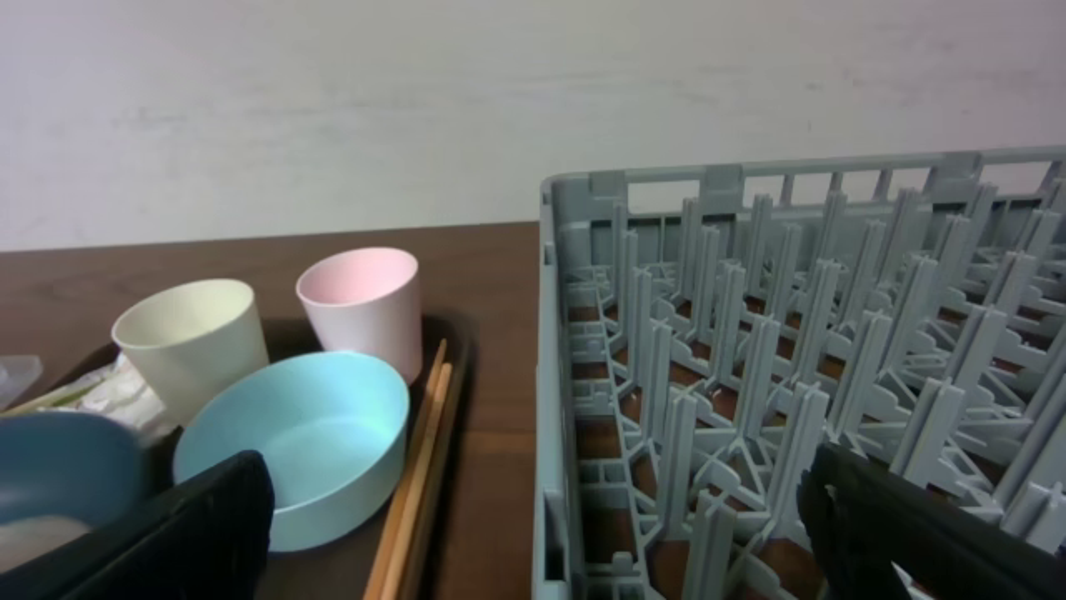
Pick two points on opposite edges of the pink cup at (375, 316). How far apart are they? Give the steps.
True size: about 6.9 cm
Edges: (308, 316), (420, 316)
Size in pixels = 420 - 308 = 112 px
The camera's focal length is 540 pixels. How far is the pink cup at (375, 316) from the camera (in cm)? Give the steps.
Distance from the camera = focal length * true size / size in pixels = 540 * 6.9 / 112 = 33.3 cm
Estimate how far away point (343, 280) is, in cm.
37.0
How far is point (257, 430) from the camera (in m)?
0.319
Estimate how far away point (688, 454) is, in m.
0.234
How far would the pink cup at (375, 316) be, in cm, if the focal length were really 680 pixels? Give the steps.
Distance from the camera = focal length * true size / size in pixels = 680 * 6.9 / 112 = 41.9 cm
